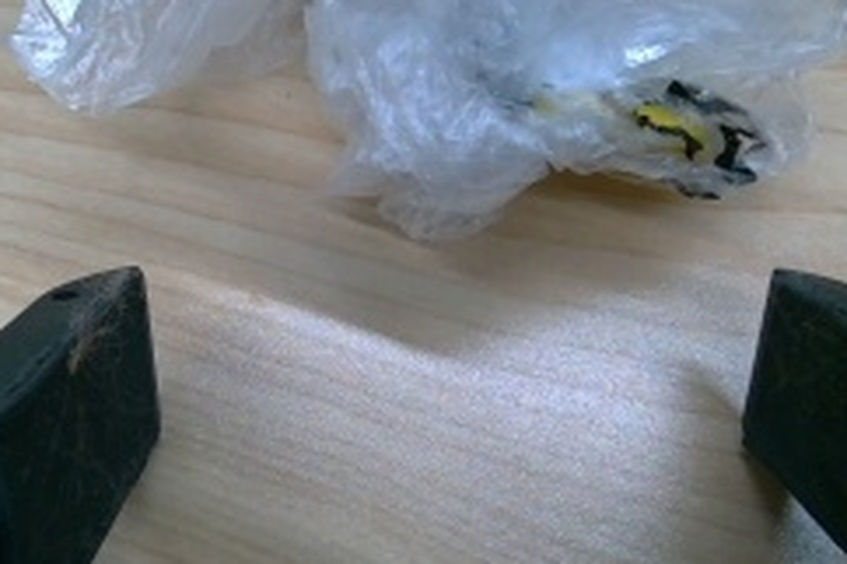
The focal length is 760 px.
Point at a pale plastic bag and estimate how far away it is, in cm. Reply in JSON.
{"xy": [533, 47], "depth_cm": 9.3}
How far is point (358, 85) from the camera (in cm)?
9.6
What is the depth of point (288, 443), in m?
0.100
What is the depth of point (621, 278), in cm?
11.1
